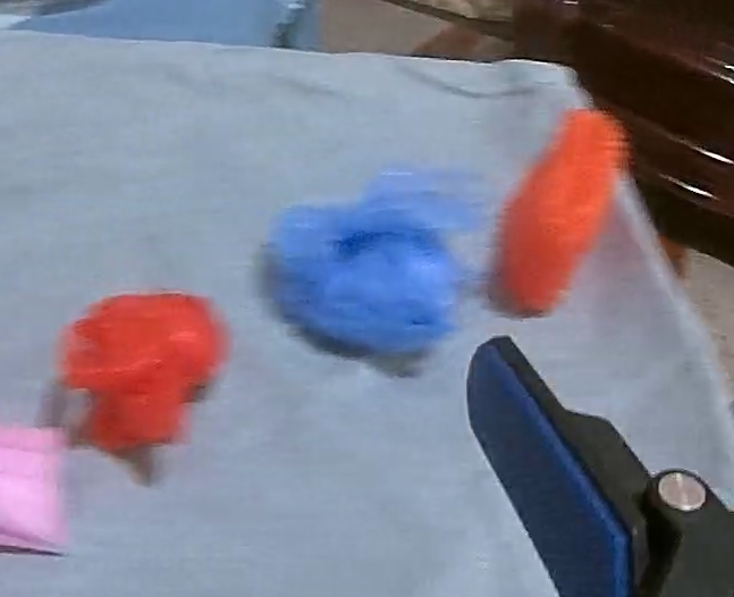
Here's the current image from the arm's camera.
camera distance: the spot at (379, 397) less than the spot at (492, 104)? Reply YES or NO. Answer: YES
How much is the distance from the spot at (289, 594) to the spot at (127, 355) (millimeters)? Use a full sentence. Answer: In the real scene, the spot at (289, 594) and the spot at (127, 355) are separated by 102 millimetres, point to point.
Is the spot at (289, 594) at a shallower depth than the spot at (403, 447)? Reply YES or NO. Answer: YES
